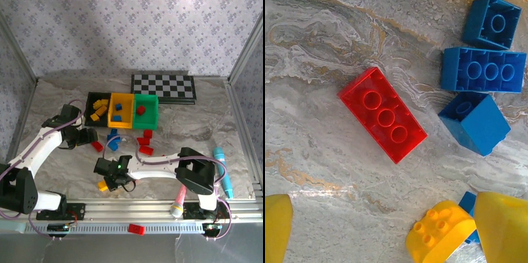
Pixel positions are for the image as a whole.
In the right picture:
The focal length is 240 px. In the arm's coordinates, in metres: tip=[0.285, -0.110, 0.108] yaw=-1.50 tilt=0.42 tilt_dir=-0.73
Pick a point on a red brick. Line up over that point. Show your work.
Red brick: pixel (383, 115)
Where the gripper would land: (343, 142)
Gap right in the picture ≈ 0.025 m
Gap up in the picture ≈ 0.023 m
Picture right, in the arm's axes = (cos(yaw), sin(yaw)) = (cos(-1.50), sin(-1.50)) = (0.071, -0.997)
Picture up, in the arm's axes = (-sin(yaw), cos(yaw)) = (0.997, 0.071)
Move = gap right × picture right + gap up × picture up = 0.025 × (0.071, -0.997) + 0.023 × (0.997, 0.071) = (0.025, -0.023) m
Target = tip + move = (0.285, -0.110) + (0.025, -0.023) = (0.310, -0.133) m
Length of the move = √(0.025² + (-0.023)²) = 0.034 m
Already lined up (within 0.02 m)? 0.034 ≥ 0.02, so no
